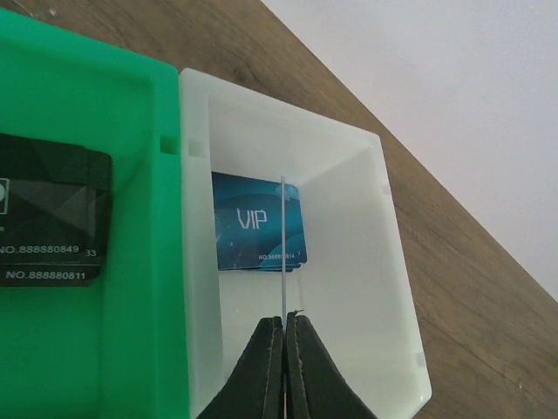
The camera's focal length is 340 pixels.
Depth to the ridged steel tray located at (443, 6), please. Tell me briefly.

I can't spot any ridged steel tray.

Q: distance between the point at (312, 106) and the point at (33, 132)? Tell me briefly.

It's about 0.214 meters.

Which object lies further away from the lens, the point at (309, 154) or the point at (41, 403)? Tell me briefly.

The point at (309, 154).

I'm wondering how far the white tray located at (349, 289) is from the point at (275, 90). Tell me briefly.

Estimated: 0.170 meters.

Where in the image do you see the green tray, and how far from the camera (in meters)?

(88, 87), 0.123 meters

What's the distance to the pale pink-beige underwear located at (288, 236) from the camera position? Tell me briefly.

I can't spot any pale pink-beige underwear.

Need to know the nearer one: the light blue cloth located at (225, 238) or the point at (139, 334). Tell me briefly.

I can't tell, because I don't see any light blue cloth.

